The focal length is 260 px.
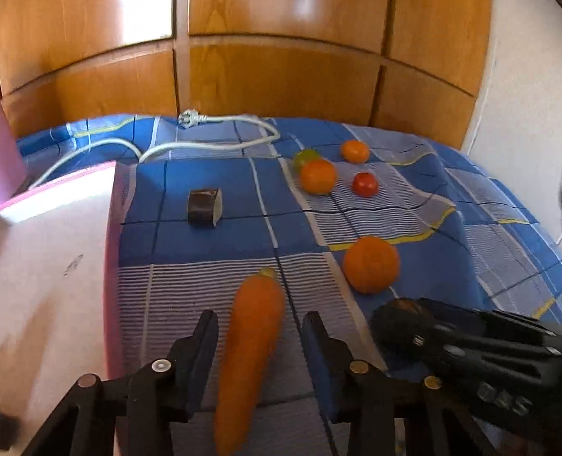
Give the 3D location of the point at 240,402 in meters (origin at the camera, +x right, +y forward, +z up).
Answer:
(-0.016, 0.090, -0.075)

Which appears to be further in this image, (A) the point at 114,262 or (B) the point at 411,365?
(A) the point at 114,262

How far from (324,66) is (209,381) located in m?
0.50

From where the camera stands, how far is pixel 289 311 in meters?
0.15

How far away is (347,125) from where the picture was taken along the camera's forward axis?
1.475 feet

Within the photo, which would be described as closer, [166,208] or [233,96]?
[166,208]

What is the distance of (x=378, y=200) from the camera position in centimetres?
27.4

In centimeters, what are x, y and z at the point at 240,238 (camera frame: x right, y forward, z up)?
(-3.2, 20.0, -0.9)

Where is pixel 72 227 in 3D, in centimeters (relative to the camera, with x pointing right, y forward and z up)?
(-18.9, 17.4, 0.5)

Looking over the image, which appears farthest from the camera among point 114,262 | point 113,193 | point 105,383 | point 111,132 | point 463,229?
point 111,132

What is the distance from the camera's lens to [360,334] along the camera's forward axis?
14.4 cm

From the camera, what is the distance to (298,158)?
27.6 cm

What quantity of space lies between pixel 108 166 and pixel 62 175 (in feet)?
0.48

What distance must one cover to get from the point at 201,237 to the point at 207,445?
0.490ft

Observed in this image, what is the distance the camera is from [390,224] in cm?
24.1

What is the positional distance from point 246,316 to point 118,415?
0.08 metres

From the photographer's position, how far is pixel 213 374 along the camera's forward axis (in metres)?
0.11

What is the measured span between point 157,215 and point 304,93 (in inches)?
14.34

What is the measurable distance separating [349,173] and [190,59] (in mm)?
314

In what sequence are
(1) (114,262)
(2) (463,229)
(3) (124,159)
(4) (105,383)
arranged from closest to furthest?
(4) (105,383)
(1) (114,262)
(2) (463,229)
(3) (124,159)

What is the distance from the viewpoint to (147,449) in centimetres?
3.5

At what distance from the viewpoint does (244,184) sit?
255 millimetres

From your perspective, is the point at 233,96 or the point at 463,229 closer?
the point at 463,229
